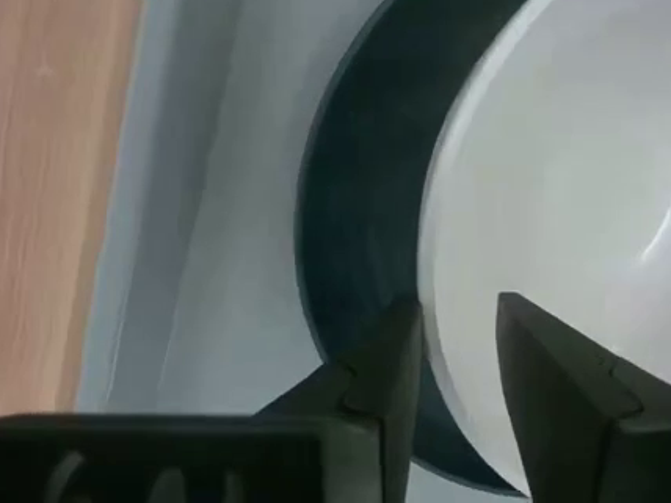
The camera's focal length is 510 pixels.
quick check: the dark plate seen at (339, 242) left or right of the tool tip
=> left
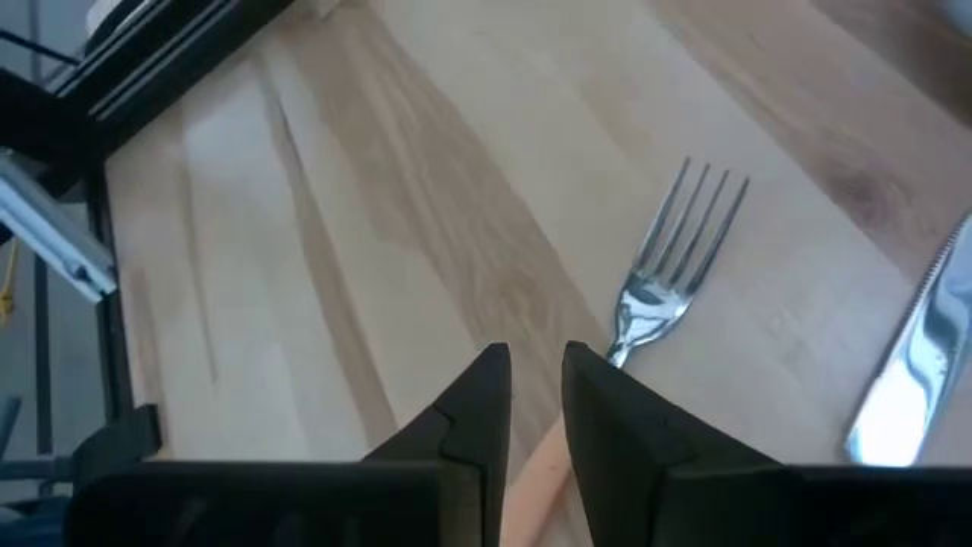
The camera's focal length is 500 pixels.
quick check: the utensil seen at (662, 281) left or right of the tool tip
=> right
